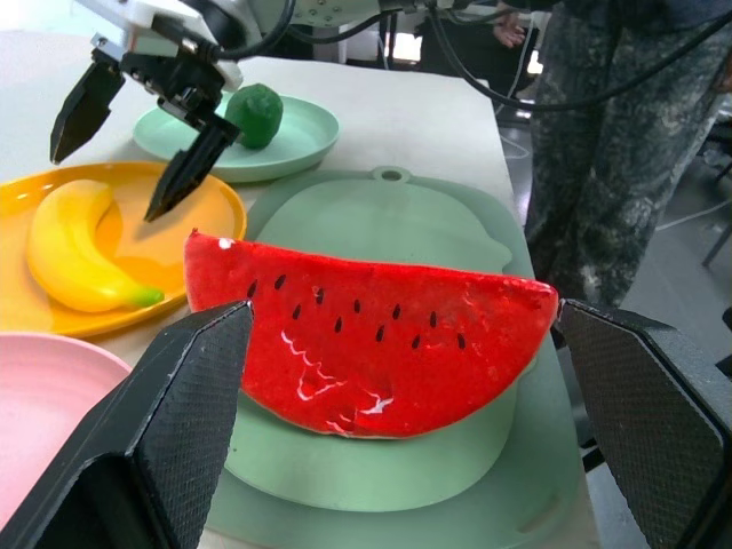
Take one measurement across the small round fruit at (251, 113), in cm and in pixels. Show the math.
Physical size ≈ 4.9 cm
Endpoints: (231, 98), (276, 132)
Size in pixels = √((276 - 231)² + (132 - 98)²) = 56 px
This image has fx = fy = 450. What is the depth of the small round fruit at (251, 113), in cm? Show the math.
Depth = focal length × physical size / size in pixels = 450 × 4.9 / 56 = 39.4 cm
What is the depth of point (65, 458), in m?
0.056
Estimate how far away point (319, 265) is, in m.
0.184
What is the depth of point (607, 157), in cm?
81.7
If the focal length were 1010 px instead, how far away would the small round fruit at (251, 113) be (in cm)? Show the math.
Depth = focal length × physical size / size in pixels = 1010 × 4.9 / 56 = 88.4 cm
